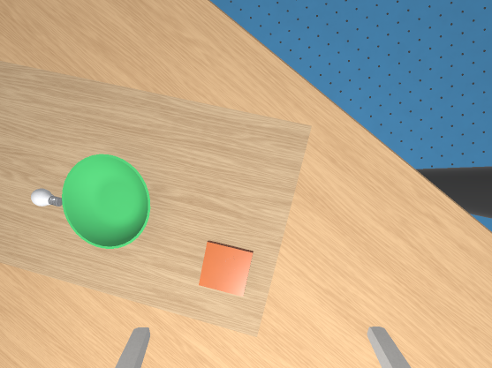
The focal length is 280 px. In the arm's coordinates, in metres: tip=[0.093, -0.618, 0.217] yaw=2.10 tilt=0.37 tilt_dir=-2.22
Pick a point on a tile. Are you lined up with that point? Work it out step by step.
Tile: at (225, 267)
Where the gripper would land: (270, 231)
Gap right in the picture ≈ -0.054 m
Gap up in the picture ≈ -0.047 m
Picture right, in the arm's axes = (cos(yaw), sin(yaw)) = (cos(2.10), sin(2.10)) = (-0.505, 0.863)
Picture up, in the arm's axes = (-sin(yaw), cos(yaw)) = (-0.863, -0.505)
Move = gap right · picture right + gap up · picture up = -0.054 · (-0.505, 0.863) + (-0.047) · (-0.863, -0.505) = (0.068, -0.023) m
Goal = tip + move = (0.093, -0.618) + (0.068, -0.023) = (0.161, -0.641) m
Length of the move = √(0.068² + (-0.023)²) = 0.072 m
Lined up (within 0.02 m)? 0.072 ≥ 0.02, so no
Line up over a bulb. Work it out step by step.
Bulb: at (45, 198)
Where the gripper would land: (270, 231)
Gap right in the picture ≈ -0.286 m
Gap up in the picture ≈ 0.036 m
Picture right, in the arm's axes = (cos(yaw), sin(yaw)) = (cos(2.10), sin(2.10)) = (-0.505, 0.863)
Picture up, in the arm's axes = (-sin(yaw), cos(yaw)) = (-0.863, -0.505)
Move = gap right · picture right + gap up · picture up = -0.286 · (-0.505, 0.863) + 0.036 · (-0.863, -0.505) = (0.113, -0.265) m
Goal = tip + move = (0.093, -0.618) + (0.113, -0.265) = (0.206, -0.883) m
Length of the move = √(0.113² + (-0.265)²) = 0.288 m
Lined up before the move (within 0.02 m)? 0.288 ≥ 0.02, so no
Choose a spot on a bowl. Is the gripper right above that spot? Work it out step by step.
Bowl: at (106, 201)
Where the gripper would land: (270, 231)
Gap right in the picture ≈ -0.212 m
Gap up in the picture ≈ 0.032 m
Picture right, in the arm's axes = (cos(yaw), sin(yaw)) = (cos(2.10), sin(2.10)) = (-0.505, 0.863)
Picture up, in the arm's axes = (-sin(yaw), cos(yaw)) = (-0.863, -0.505)
Move = gap right · picture right + gap up · picture up = -0.212 · (-0.505, 0.863) + 0.032 · (-0.863, -0.505) = (0.079, -0.199) m
Goal = tip + move = (0.093, -0.618) + (0.079, -0.199) = (0.172, -0.817) m
Length of the move = √(0.079² + (-0.199)²) = 0.214 m
Lined up (within 0.02 m)? 0.214 ≥ 0.02, so no
